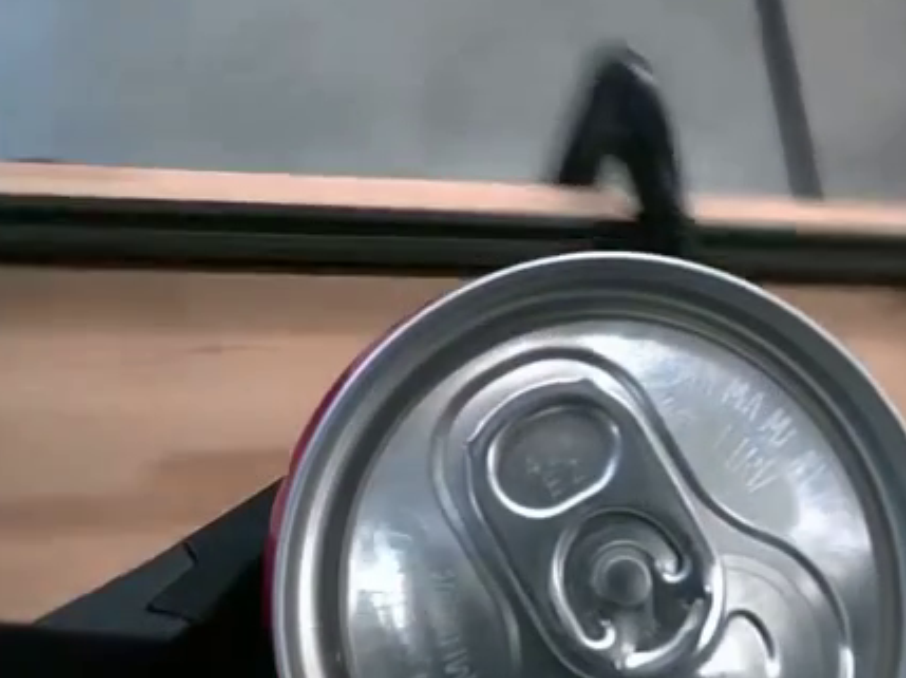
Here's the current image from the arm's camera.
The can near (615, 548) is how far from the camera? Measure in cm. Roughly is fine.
Approx. 7cm
